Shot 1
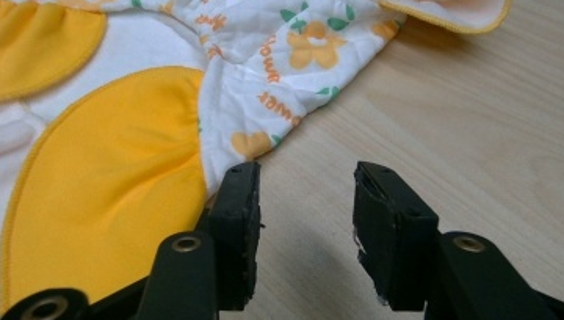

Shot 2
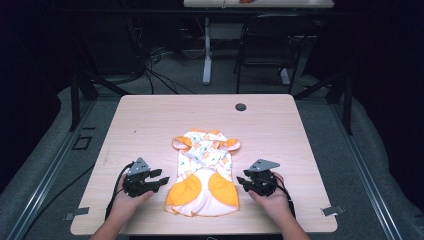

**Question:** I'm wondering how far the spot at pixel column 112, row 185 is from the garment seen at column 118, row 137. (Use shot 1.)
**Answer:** Approximately 2.5 centimeters.

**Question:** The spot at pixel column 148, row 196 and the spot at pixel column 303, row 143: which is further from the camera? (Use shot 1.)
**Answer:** The spot at pixel column 303, row 143.

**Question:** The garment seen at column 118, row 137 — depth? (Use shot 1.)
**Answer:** Approximately 14.4 centimeters.

